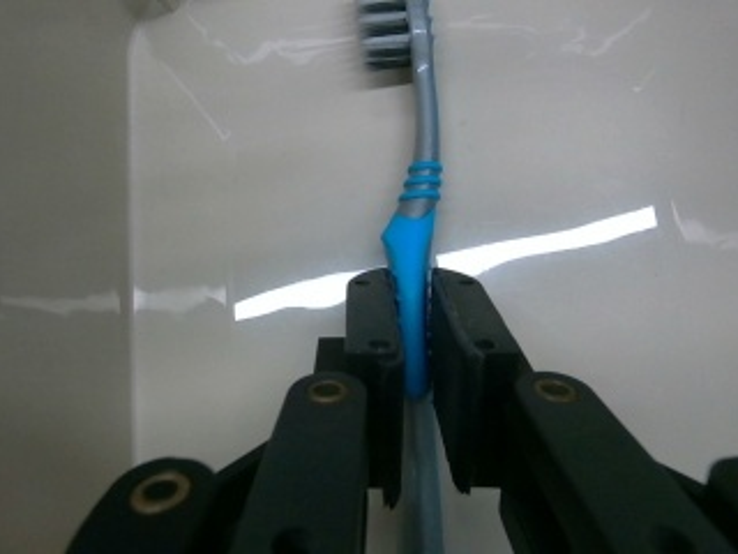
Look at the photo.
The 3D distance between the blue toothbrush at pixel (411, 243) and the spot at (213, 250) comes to 2.2 in.
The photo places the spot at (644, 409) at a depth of 4.3 in.
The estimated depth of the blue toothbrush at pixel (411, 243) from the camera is 3.7 in.
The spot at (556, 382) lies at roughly 2.8 in from the camera.
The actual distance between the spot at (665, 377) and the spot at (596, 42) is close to 3.4 in.
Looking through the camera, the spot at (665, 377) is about 4.4 in away.
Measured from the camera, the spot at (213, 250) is 4.9 in away.
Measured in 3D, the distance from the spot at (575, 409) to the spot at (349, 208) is 2.9 in.
